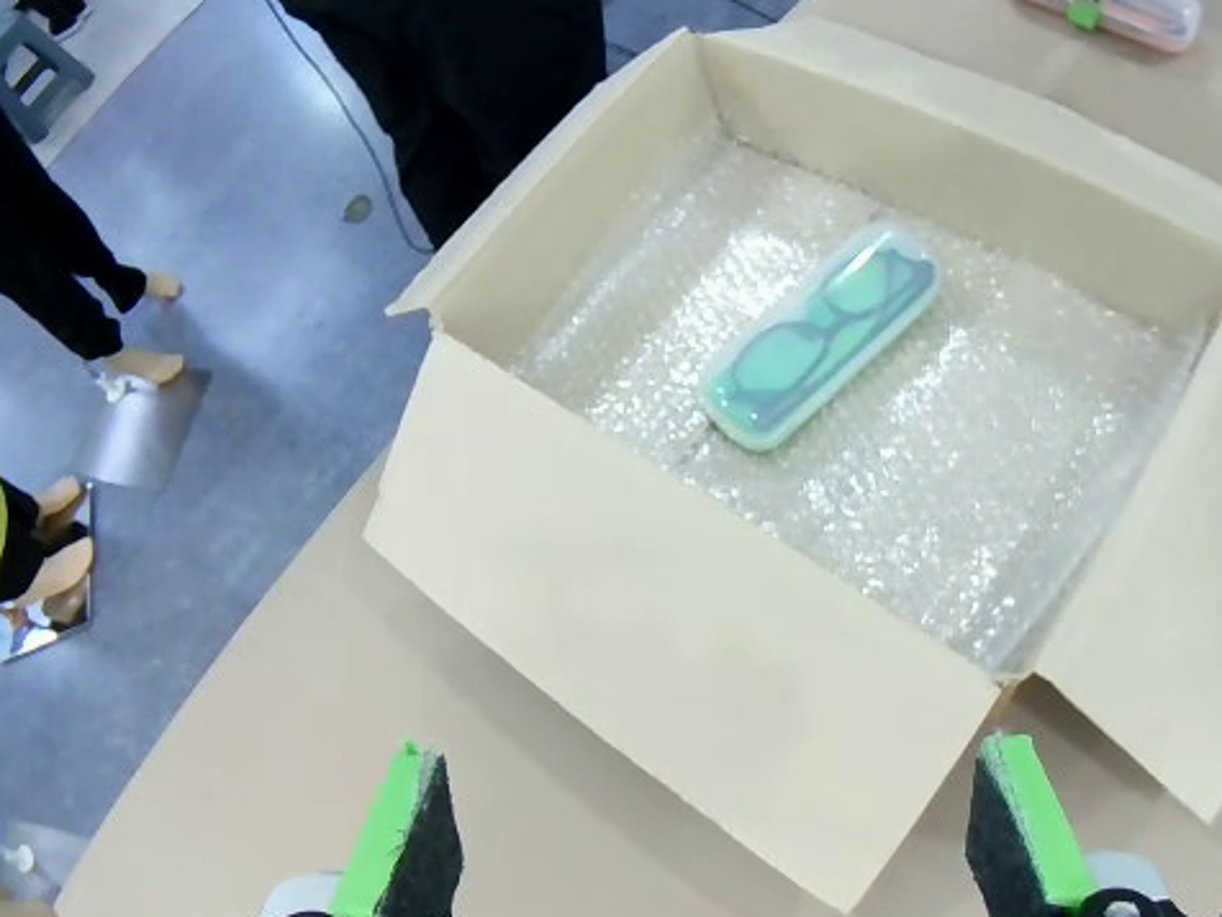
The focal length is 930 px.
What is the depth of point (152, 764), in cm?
53.0
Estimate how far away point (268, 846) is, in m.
0.493
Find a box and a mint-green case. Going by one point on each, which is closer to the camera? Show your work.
Box: at (702, 679), depth ≈ 41.4 cm
Mint-green case: at (822, 340), depth ≈ 51.7 cm
Comparison: 41.4 < 51.7
Answer: box
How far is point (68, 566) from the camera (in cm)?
158.2
